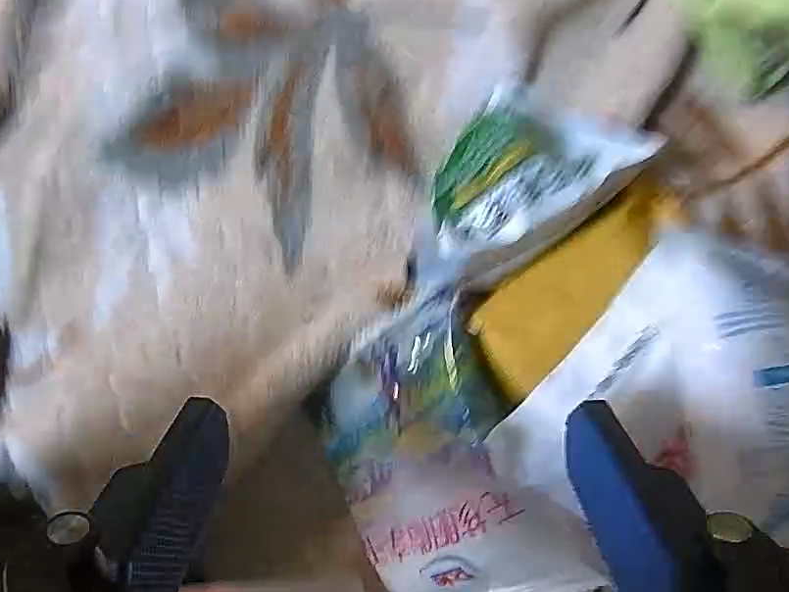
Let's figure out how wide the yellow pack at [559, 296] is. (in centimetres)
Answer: 2.2
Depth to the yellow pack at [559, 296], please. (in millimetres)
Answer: 148
